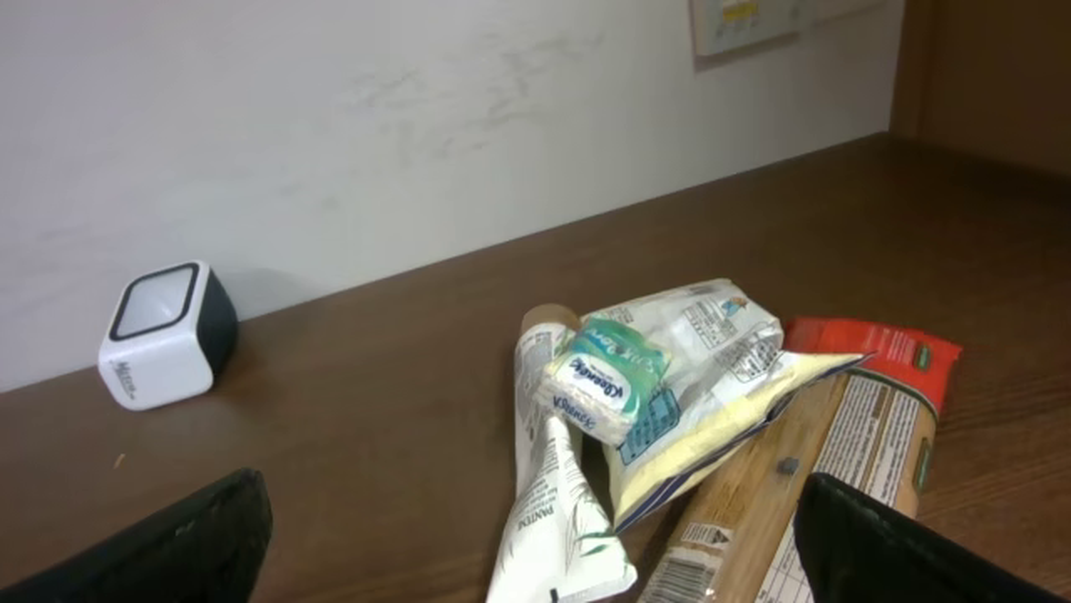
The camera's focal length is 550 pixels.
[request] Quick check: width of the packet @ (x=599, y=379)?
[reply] 4.6 centimeters
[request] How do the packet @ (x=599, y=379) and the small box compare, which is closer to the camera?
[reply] the packet
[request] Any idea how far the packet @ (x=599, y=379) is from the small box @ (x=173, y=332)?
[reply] 40.6 centimeters
